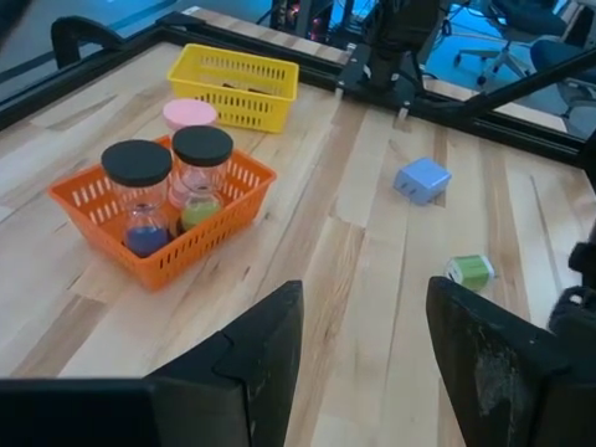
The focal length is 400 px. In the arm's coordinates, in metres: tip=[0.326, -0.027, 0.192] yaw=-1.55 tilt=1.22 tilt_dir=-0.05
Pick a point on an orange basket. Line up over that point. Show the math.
Orange basket: pixel (83, 194)
Spot straight below the gripper: below the picture
Error right in the picture ≈ -0.191 m
Error up in the picture ≈ 0.197 m
Picture right, in the arm's axes = (cos(yaw), sin(yaw)) = (cos(-1.55), sin(-1.55)) = (0.021, -1.000)
Picture up, in the arm's axes = (-sin(yaw), cos(yaw)) = (1.000, 0.021)
Move = error right * picture right + error up * picture up = -0.191 * (0.021, -1.000) + 0.197 * (1.000, 0.021) = (0.193, 0.195) m
Target = tip + move = (0.326, -0.027) + (0.193, 0.195) = (0.519, 0.168) m
Length of the move = sqrt(0.193^2 + 0.195^2) = 0.274 m
Lined up already (within 0.02 m)? 0.274 >= 0.02, so no
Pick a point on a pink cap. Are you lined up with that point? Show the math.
Pink cap: pixel (188, 112)
Spot straight below the gripper: below the picture
Error right in the picture ≈ -0.120 m
Error up in the picture ≈ 0.252 m
Picture right, in the arm's axes = (cos(yaw), sin(yaw)) = (cos(-1.55), sin(-1.55)) = (0.021, -1.000)
Picture up, in the arm's axes = (-sin(yaw), cos(yaw)) = (1.000, 0.021)
Move = error right * picture right + error up * picture up = -0.120 * (0.021, -1.000) + 0.252 * (1.000, 0.021) = (0.249, 0.125) m
Target = tip + move = (0.326, -0.027) + (0.249, 0.125) = (0.575, 0.098) m
Length of the move = sqrt(0.249^2 + 0.125^2) = 0.279 m
Lined up (within 0.02 m)? 0.279 >= 0.02, so no
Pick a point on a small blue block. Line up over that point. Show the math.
Small blue block: pixel (422, 178)
Spot straight below the gripper: below the picture
Error right in the picture ≈ 0.129 m
Error up in the picture ≈ 0.332 m
Picture right, in the arm's axes = (cos(yaw), sin(yaw)) = (cos(-1.55), sin(-1.55)) = (0.021, -1.000)
Picture up, in the arm's axes = (-sin(yaw), cos(yaw)) = (1.000, 0.021)
Move = error right * picture right + error up * picture up = 0.129 * (0.021, -1.000) + 0.332 * (1.000, 0.021) = (0.335, -0.122) m
Target = tip + move = (0.326, -0.027) + (0.335, -0.122) = (0.661, -0.149) m
Length of the move = sqrt(0.335^2 + (-0.122)^2) = 0.357 m
Lined up already (within 0.02 m)? 0.357 >= 0.02, so no
